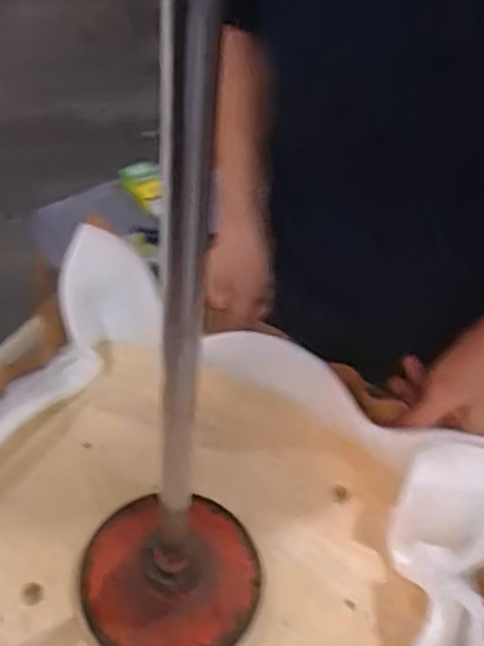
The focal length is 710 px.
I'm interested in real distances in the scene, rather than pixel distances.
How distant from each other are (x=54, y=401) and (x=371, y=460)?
11.98 inches

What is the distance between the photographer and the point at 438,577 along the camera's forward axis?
1.798 ft

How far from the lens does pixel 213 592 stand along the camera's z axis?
550 mm

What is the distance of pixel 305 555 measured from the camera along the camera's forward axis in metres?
0.592

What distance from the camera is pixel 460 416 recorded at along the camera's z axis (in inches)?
24.06

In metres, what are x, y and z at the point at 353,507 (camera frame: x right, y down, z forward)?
(0.099, 0.167, 0.638)

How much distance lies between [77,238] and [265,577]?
354 mm

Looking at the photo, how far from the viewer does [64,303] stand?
71.5cm

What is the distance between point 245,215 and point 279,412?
0.196 meters

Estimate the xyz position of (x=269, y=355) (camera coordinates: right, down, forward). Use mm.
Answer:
(25, 32, 666)

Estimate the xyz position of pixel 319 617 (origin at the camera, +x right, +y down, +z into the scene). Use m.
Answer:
(0.062, 0.239, 0.568)

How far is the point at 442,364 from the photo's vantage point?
2.057 feet

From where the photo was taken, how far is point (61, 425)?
668 millimetres

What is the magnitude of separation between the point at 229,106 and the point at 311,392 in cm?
26.8

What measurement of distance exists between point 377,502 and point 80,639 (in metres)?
0.279

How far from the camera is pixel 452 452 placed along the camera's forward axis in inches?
23.22

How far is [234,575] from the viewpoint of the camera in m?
0.566

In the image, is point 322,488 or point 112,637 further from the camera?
point 322,488

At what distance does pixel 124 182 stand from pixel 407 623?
3.909ft
